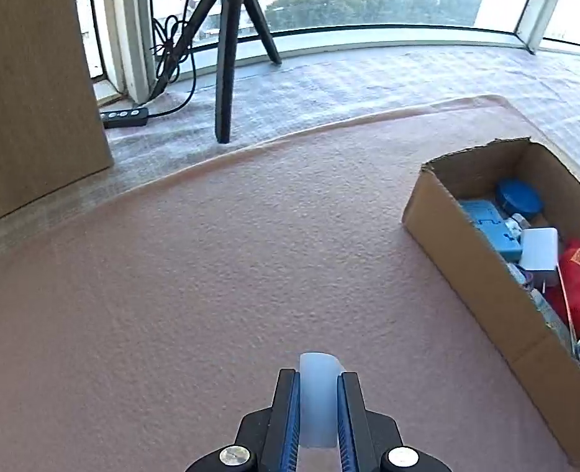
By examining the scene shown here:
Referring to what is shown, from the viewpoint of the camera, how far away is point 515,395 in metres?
0.22

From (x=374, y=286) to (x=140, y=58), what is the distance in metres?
0.35

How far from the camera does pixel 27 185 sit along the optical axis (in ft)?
0.99

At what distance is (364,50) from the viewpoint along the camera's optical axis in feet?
1.83

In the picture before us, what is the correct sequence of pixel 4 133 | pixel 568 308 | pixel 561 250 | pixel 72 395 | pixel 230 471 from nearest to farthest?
pixel 230 471, pixel 72 395, pixel 568 308, pixel 4 133, pixel 561 250

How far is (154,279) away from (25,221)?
162 mm

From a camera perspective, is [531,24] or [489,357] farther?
[531,24]

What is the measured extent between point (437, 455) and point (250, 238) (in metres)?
0.21

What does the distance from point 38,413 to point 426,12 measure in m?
0.80

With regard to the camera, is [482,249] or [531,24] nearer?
[482,249]

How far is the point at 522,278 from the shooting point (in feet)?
0.82

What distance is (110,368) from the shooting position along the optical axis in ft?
0.72

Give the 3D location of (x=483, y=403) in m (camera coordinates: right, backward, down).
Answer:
(0.132, -0.218, 0.112)

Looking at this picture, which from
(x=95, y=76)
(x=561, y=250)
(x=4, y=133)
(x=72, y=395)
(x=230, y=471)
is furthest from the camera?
(x=95, y=76)

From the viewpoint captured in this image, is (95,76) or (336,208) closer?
(336,208)

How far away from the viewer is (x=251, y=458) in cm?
7.2

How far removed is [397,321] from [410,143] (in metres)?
0.22

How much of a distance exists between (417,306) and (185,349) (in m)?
0.17

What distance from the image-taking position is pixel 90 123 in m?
0.31

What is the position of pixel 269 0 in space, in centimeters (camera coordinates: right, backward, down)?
(-3.4, -47.3, -33.9)

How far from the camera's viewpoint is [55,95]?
10.79 inches

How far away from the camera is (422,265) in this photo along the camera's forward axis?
11.38 inches

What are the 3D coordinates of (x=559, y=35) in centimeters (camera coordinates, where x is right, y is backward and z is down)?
(80.2, -84.3, -65.7)
